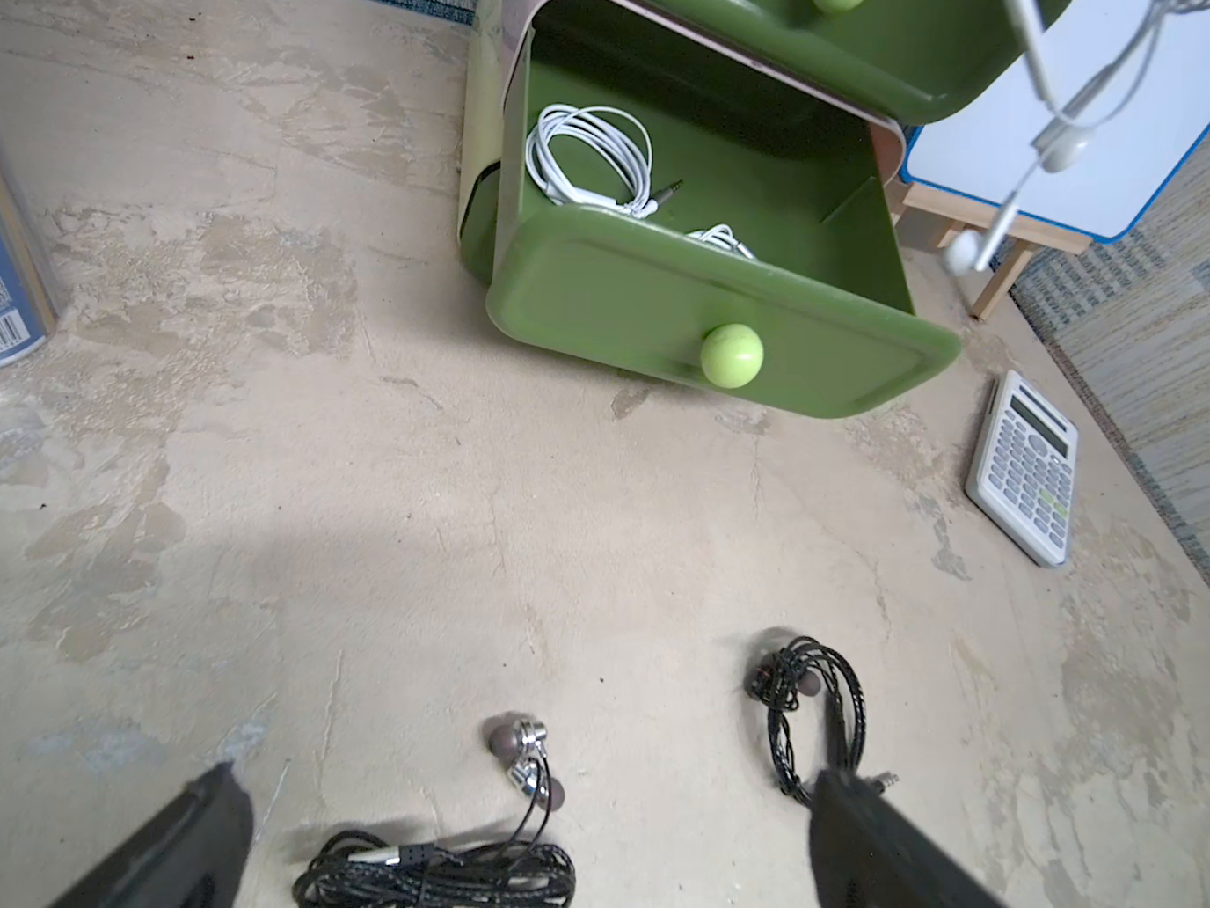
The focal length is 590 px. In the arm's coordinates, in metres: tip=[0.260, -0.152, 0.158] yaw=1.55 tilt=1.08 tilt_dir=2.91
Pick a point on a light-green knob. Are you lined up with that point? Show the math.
Light-green knob: at (730, 346)
Going straight down, the gripper lands at: (394, 837)
Error right in the image ≈ 0.091 m
Error up in the image ≈ 0.148 m
Image right, in the arm's axes = (cos(yaw), sin(yaw)) = (cos(1.55), sin(1.55)) = (0.021, 1.000)
Image up, in the arm's axes = (-sin(yaw), cos(yaw)) = (-1.000, 0.021)
Move = error right × image right + error up × image up = 0.091 × (0.021, 1.000) + 0.148 × (-1.000, 0.021) = (-0.146, 0.094) m
New position = tip + move = (0.260, -0.152) + (-0.146, 0.094) = (0.114, -0.058) m
Length of the move = √((-0.146)² + 0.094²) = 0.174 m
Lined up (within 0.02 m)? 0.174 ≥ 0.02, so no
